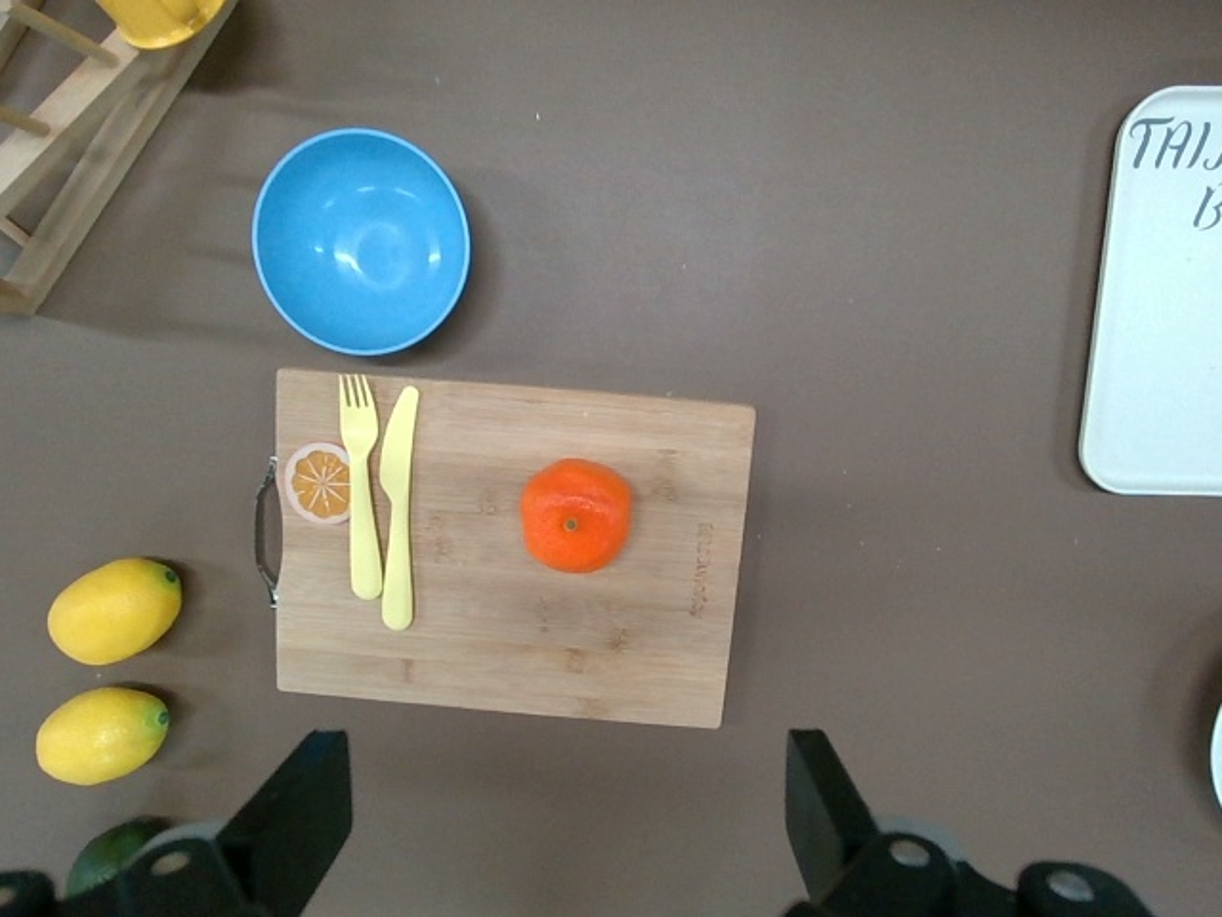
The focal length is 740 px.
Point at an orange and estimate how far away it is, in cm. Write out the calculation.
Position in the image: (575, 505)
Endpoints: (575, 459), (575, 572)
Size in pixels = 572 − 459 = 113 px
Real size ≈ 7.1 cm
Distance = focal length × real size / size in pixels = 740 × 7.1 / 113 = 46.5 cm
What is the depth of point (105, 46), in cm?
44.0
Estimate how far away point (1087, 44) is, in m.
0.47
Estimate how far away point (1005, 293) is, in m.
0.49
